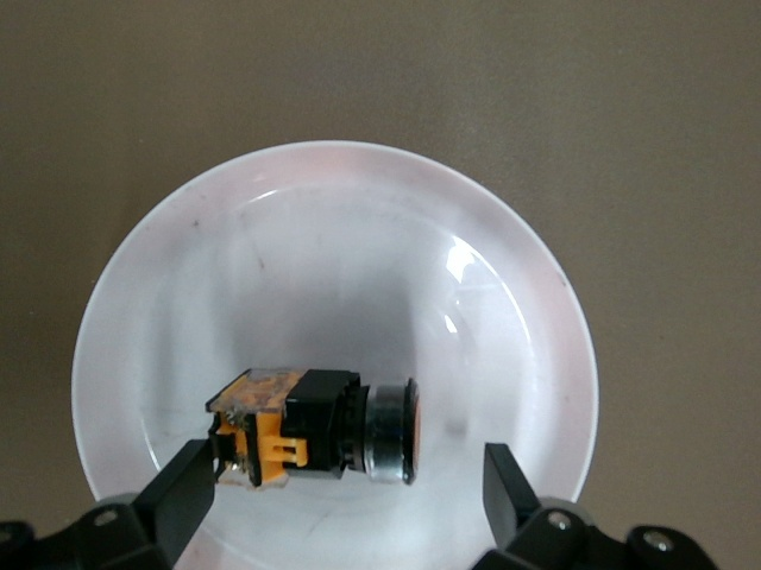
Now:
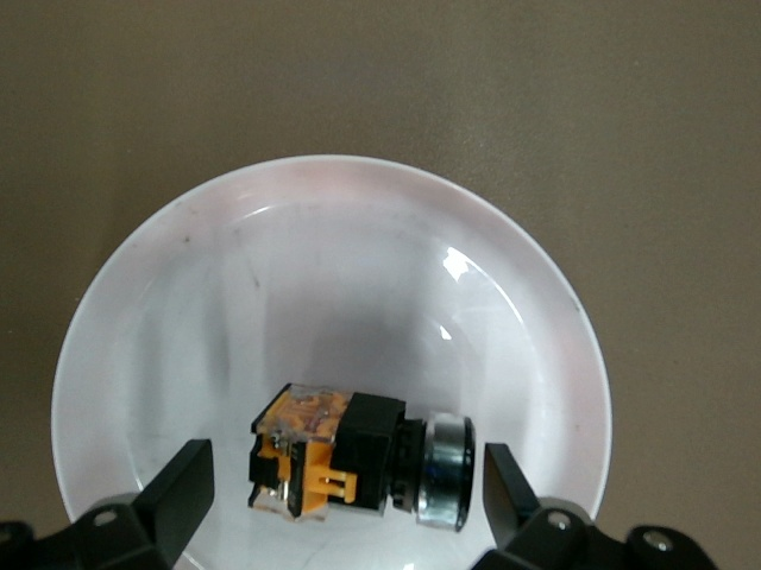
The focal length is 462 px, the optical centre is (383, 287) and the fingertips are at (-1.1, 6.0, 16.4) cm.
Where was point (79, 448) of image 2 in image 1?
[97, 422]
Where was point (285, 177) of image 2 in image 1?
[288, 162]
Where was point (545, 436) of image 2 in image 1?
[536, 408]
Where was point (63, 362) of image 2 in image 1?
[81, 342]
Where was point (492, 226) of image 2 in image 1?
[484, 208]
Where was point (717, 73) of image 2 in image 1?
[699, 60]
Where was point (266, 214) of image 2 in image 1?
[270, 198]
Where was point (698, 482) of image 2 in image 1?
[684, 453]
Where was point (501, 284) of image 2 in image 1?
[492, 263]
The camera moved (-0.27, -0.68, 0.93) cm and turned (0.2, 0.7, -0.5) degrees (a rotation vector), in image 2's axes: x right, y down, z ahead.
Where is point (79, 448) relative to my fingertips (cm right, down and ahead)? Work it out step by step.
Match in image 1: (97, 422)
Lens distortion: small
With the camera's turn undone = (97, 422) rotated by (-0.2, -0.7, 0.5) degrees = (88, 422)
Shift in y = 422 - 448 = -26 px
Pixels from centre = 422 - 287 = 135 px
Depth = (focal length × move down - pixels from centre × move ahead) / shift = (462 × (-0.68) - 135 × 0.93) / (-26) = (-314.16 - 125.55) / (-26) = -439.71 / (-26) = 16.9 cm
Right of the camera ≈ -11.3 cm
Down from the camera ≈ 6.0 cm
From the fingertips = (right, down, depth) - fingertips = (-11.3, 6.0, 16.9) - (-1.1, 6.0, 16.4) = (-10.2, 0.0, 0.5) cm
Between the fingers? no
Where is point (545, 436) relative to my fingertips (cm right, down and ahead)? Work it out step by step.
Match in image 1: (536, 408)
Lens distortion: small
With the camera's turn undone = (536, 408) rotated by (-0.2, -0.7, 0.5) degrees = (529, 411)
Shift in y = 411 - 436 = -25 px
Pixels from centre = 411 - 287 = 124 px
Depth = (focal length × move down - pixels from centre × move ahead) / shift = (462 × (-0.68) - 124 × 0.93) / (-25) = (-314.16 - 115.32) / (-25) = -429.48 / (-25) = 17.2 cm
Right of the camera = (x - centre x) × depth / focal length = (545 - 383) × 17.2 / 462 = 6.0 cm
Down from the camera = (y - centre y) × depth / focal length = (436 - 287) × 17.2 / 462 = 5.5 cm
From the fingertips = (right, down, depth) - fingertips = (6.0, 5.5, 17.2) - (-1.1, 6.0, 16.4) = (7.1, -0.5, 0.8) cm
Between the fingers? no
